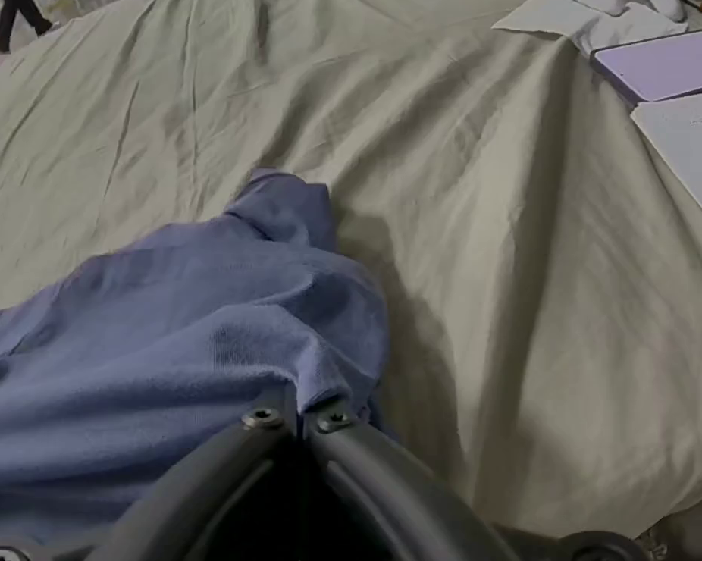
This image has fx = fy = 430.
I need to know which of the surface at (217,468) and the surface at (77,487) is farther from the camera. Use a full sentence.
Answer: In terms of distance to the camera, between the surface at (217,468) and the surface at (77,487) the larger belongs to the surface at (77,487).
Find the distance between the surface at (544,491) and the camera. Use meters. Use a full sentence.
Answer: The camera is separated from the surface at (544,491) by 0.144 m.
I'd like the distance from the camera to the surface at (292,287). Use meters. Use a full sentence.
Answer: The estimated depth of the surface at (292,287) from the camera is 0.167 m.
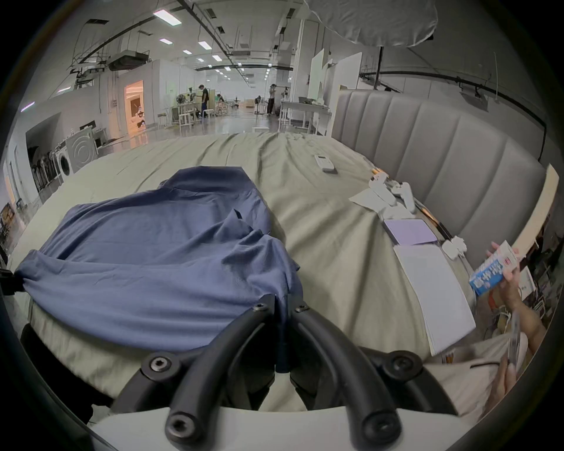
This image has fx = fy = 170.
I need to know which of the surface at (261,82) and the surface at (290,165) is farther from the camera. Use a full sentence.
Answer: In terms of distance to the camera, between the surface at (261,82) and the surface at (290,165) the larger belongs to the surface at (261,82).
Find the distance between the surface at (203,128) and the camera. Use meters. Use a full sentence.
Answer: The camera is separated from the surface at (203,128) by 3.544 m.
I'd like the distance from the camera to the surface at (265,105). Use meters. Use a full sentence.
Answer: The estimated depth of the surface at (265,105) from the camera is 5.560 m.
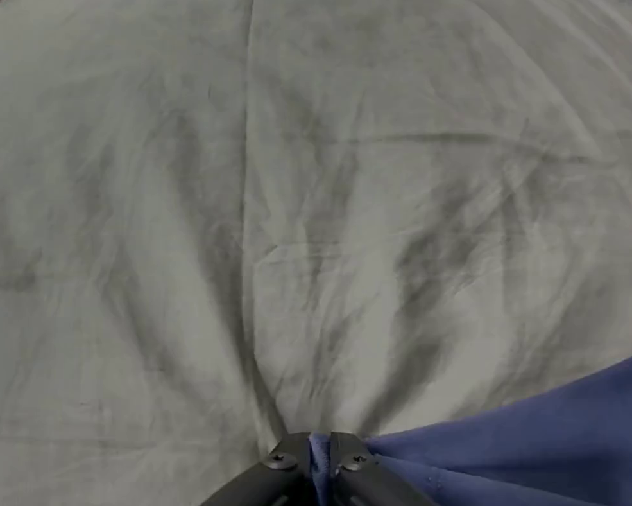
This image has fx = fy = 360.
I need to know which of the surface at (96,213) and the surface at (149,46) is farther from the camera. Use a full sentence.
Answer: In terms of distance to the camera, between the surface at (96,213) and the surface at (149,46) the larger belongs to the surface at (149,46).
Find the distance between the surface at (135,90) and the camera. Use meters. Use a full sentence.
Answer: The camera is separated from the surface at (135,90) by 0.185 m.
I'd like the distance from the camera to the surface at (560,45). Use meters. Use a full sentence.
Answer: The estimated depth of the surface at (560,45) from the camera is 0.257 m.
